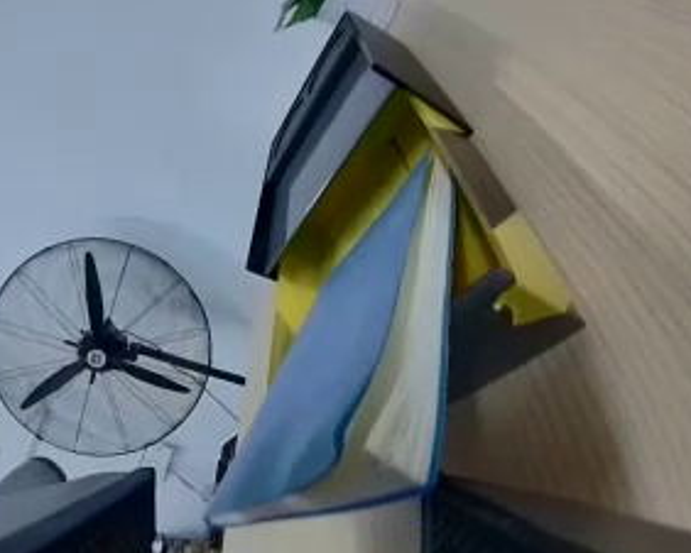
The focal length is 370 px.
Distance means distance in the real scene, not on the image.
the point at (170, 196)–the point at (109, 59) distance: 42.7 cm.
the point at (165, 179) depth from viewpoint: 98.8 cm.
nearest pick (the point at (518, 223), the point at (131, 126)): The point at (518, 223).
